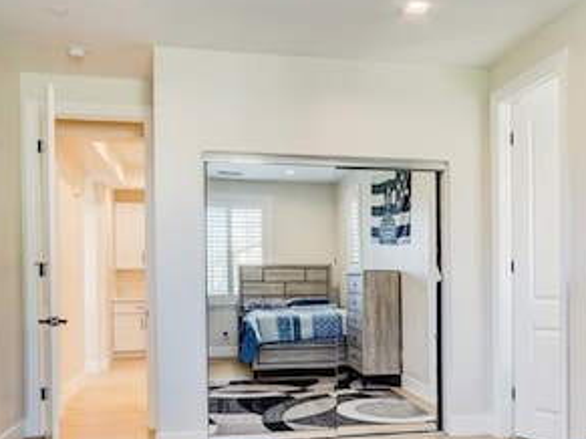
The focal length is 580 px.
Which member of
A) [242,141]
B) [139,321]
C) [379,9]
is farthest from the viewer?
[139,321]

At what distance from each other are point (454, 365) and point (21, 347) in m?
3.05

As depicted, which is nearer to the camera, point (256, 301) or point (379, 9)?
point (379, 9)

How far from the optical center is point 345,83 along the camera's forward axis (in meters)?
3.99

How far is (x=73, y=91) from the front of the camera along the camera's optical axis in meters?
4.34

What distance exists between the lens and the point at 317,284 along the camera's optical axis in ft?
14.2

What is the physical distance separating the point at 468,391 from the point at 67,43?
346 cm

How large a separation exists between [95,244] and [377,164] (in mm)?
4203

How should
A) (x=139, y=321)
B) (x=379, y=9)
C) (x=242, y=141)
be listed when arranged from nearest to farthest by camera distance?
(x=379, y=9)
(x=242, y=141)
(x=139, y=321)

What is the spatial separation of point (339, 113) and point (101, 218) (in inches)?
169

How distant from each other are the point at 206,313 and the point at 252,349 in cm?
64

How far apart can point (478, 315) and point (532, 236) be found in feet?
2.25

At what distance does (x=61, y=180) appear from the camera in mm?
5565

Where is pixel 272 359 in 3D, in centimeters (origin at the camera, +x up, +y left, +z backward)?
(-106, 14, -430)

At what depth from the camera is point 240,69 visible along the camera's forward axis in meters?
3.89

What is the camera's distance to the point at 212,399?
4104mm

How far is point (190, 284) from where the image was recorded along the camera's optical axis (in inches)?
146

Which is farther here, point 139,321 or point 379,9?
point 139,321

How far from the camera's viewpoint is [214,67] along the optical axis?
3.87 meters

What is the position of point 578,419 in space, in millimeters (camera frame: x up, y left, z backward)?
(-1101, -1574, -2955)

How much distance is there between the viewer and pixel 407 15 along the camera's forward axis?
330 centimetres

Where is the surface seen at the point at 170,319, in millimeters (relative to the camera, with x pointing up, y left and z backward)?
(-638, 756, -3657)

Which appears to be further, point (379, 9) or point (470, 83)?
point (470, 83)
